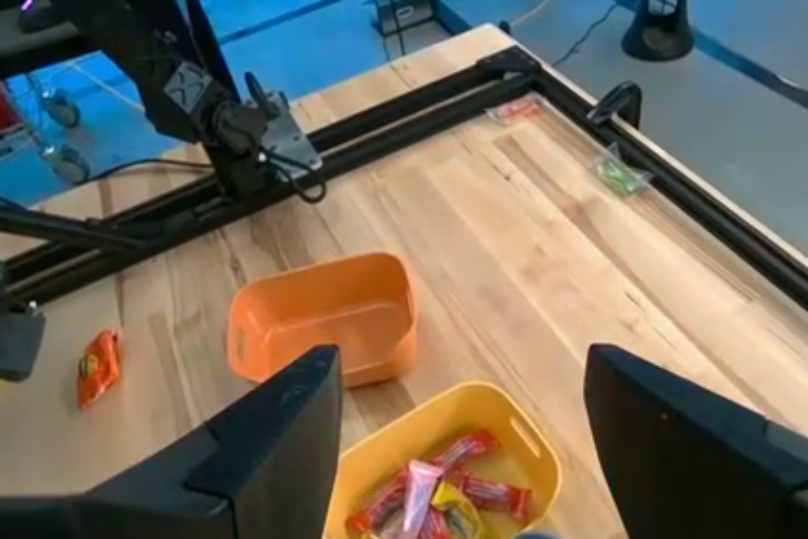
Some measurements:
Vertical direction in the photo, the red wrapper at x=498, y=498 to the yellow tray at x=471, y=406: up.
Relative to the red wrapper at x=498, y=498, the gripper is on the left.
